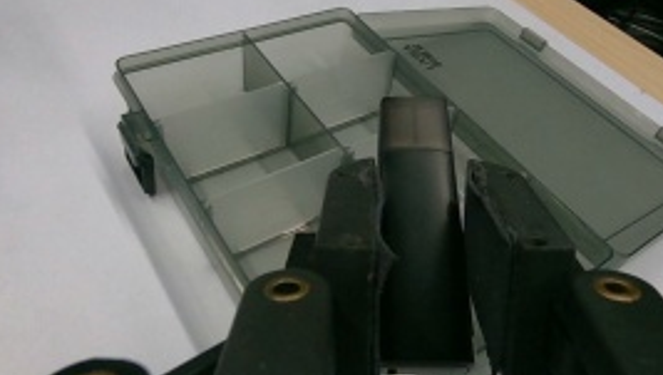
Operator: Estimate how far the dark flat divider seen at column 418, row 224 lies from the point at column 649, row 254 in the physical scene.
Robot: ~22.4 centimetres.
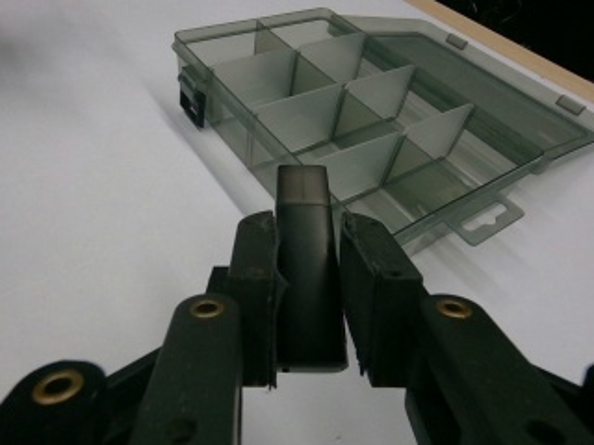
Operator: Estimate how far the point at column 288, row 355 lies from the block seen at column 309, row 266 in the physical scene.
Robot: ~1.9 centimetres.
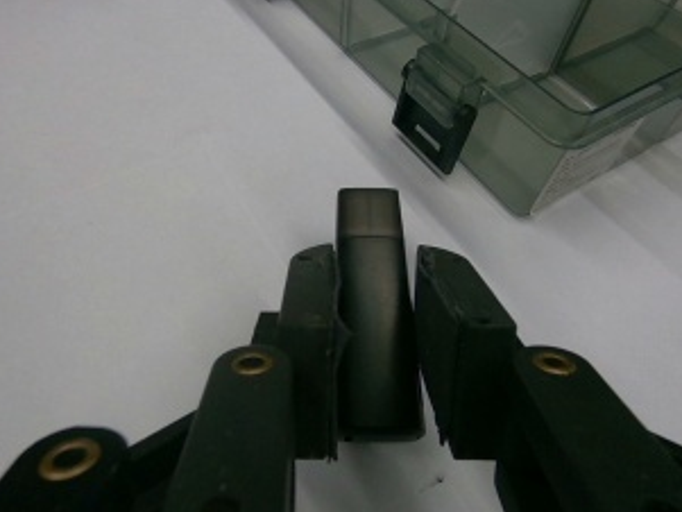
Operator: Estimate how far the point at column 257, row 372 lies from the small black block seen at column 372, row 293 in the physical scene.
Robot: ~3.2 centimetres.
